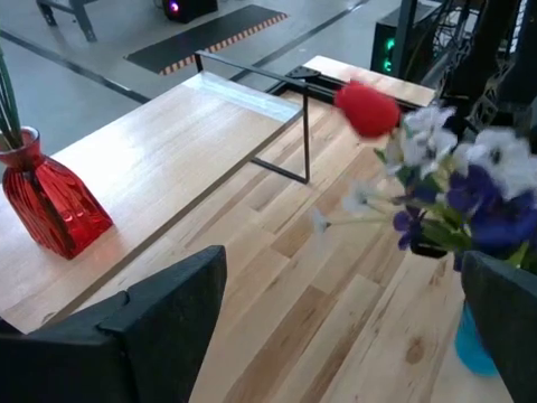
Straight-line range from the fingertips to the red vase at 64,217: 0.307 meters.
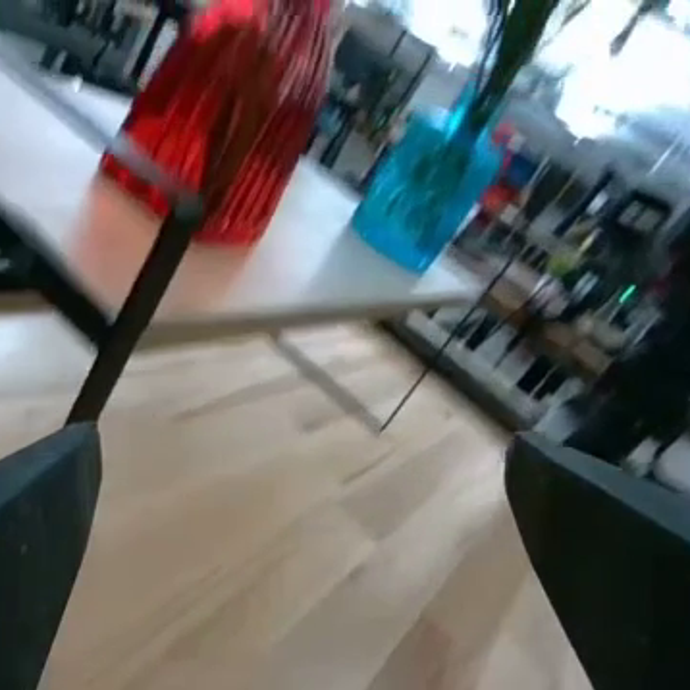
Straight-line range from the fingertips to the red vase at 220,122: 0.145 meters.
